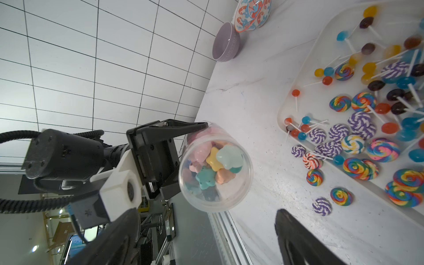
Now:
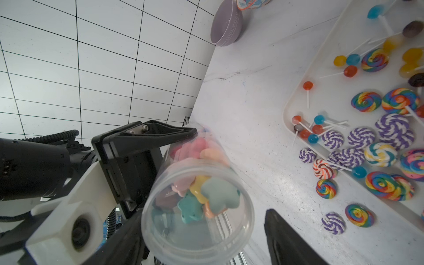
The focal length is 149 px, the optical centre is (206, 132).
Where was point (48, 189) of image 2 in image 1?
[87, 174]
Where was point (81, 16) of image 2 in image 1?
[100, 38]
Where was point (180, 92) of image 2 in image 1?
[184, 103]
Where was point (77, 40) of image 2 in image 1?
[95, 57]
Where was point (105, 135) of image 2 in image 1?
[136, 128]
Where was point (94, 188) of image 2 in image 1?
[130, 167]
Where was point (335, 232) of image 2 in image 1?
[324, 214]
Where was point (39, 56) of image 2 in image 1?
[62, 71]
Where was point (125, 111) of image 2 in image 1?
[133, 120]
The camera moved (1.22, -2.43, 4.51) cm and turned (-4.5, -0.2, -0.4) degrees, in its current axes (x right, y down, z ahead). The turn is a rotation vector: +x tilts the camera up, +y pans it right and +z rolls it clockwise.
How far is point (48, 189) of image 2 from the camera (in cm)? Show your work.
In image 1: (87, 174)
Lens distortion: small
Corrected for the turn = (87, 174) rotated by (4.5, 0.2, 0.4) degrees = (90, 161)
Disparity in x = 90 − 48 = 42 px
Pixels from centre = 90 − 206 = -116 px
Depth = (focal length × move right − pixels from centre × move ahead) / disparity = (149 × 1.22 − (-116) × 4.51) / 42 = (181.78 − (-523.16)) / 42 = 704.94 / 42 = 16.8 cm
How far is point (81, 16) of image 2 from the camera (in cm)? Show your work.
In image 1: (100, 38)
Lens distortion: small, but non-square pixels can throw off triangulation
Depth ≈ 43.5 cm
